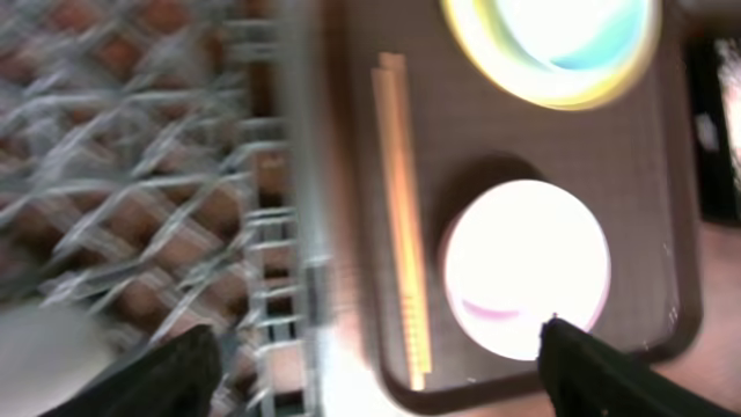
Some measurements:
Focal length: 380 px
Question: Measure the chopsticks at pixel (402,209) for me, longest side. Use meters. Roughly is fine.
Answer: 0.26 m end to end.

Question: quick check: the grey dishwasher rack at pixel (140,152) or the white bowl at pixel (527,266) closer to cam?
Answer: The grey dishwasher rack, by the look of it.

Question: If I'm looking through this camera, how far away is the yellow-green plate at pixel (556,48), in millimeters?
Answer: Roughly 307 mm.

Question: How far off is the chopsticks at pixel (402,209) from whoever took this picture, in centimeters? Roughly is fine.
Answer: It's 28 cm away.

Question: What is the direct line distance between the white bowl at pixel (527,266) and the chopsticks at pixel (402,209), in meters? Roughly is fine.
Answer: About 0.11 m.

